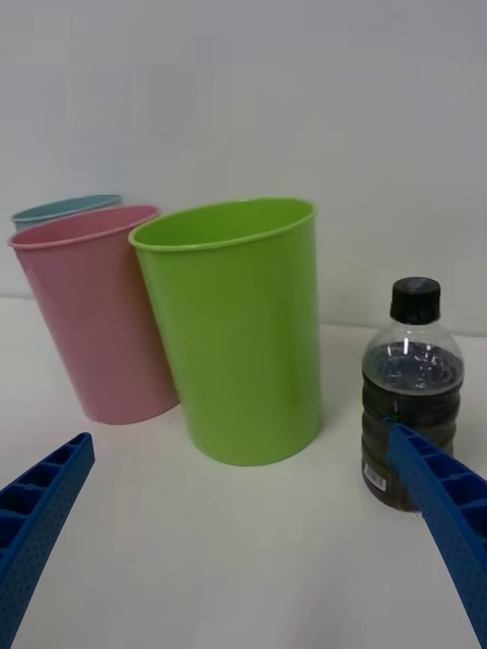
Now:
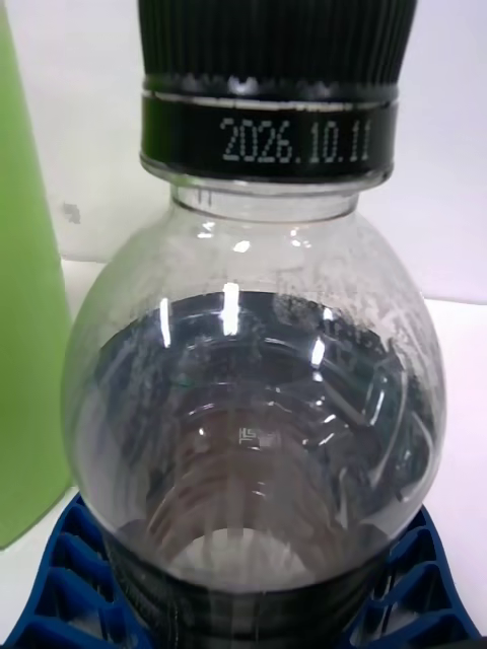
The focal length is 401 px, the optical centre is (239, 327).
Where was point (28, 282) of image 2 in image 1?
[315, 333]
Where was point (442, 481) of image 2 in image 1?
out of view
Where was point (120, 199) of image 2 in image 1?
[323, 283]
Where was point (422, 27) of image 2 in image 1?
out of view
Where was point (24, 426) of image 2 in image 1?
[308, 395]
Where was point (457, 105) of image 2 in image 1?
out of view
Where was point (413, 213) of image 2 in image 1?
out of view
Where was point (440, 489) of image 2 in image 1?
out of view
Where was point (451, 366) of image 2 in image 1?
out of view
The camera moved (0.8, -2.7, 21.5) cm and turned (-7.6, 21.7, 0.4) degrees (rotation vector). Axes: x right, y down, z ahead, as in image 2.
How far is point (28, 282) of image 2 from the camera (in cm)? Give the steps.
Same point in image 1: (315, 333)
Lens distortion: small
With the camera's turn undone = (315, 333) rotated by (7.6, -21.7, -0.4) degrees = (161, 279)
Shift in x = 161 - 28 = 133 px
Pixels from centre = 161 - 239 = -78 px
Depth = (focal length * move right - pixels from centre * move ahead) / shift = (401 * 0.8 - (-78) * 21.5) / 133 = (320.8 - (-1677)) / 133 = 1997.8 / 133 = 15.0 cm
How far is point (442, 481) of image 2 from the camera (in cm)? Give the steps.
Same point in image 1: out of view, so can't triangulate
Depth ≈ 21.5 cm
